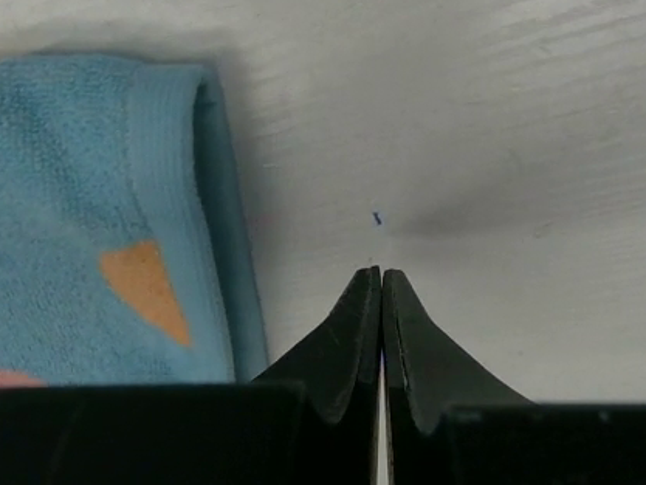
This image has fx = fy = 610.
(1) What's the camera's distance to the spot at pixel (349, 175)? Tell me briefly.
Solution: Around 0.151 m.
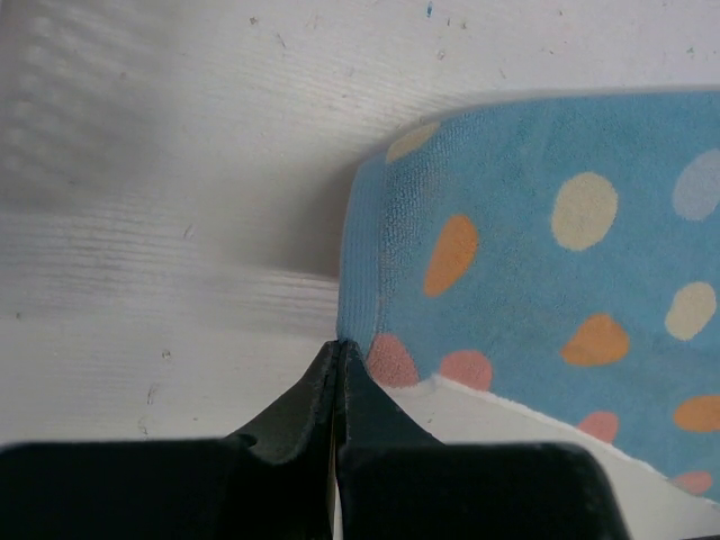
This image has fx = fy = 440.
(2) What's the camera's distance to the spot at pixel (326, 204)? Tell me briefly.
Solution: Around 0.209 m.
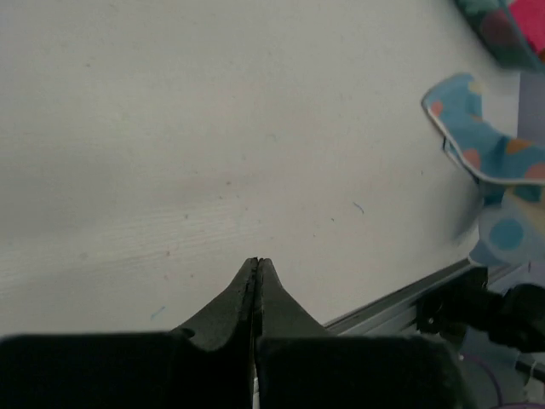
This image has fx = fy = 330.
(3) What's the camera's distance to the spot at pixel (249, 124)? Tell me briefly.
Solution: Around 0.313 m.
